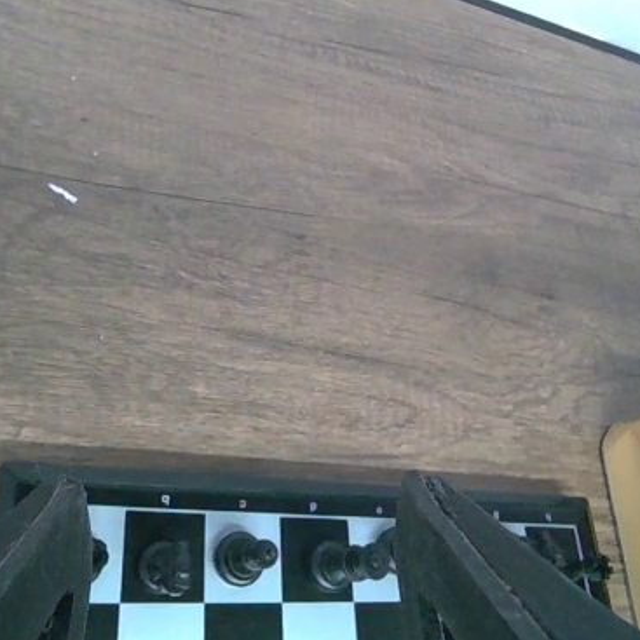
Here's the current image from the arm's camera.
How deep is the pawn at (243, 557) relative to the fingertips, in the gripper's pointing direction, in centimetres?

10.9 centimetres

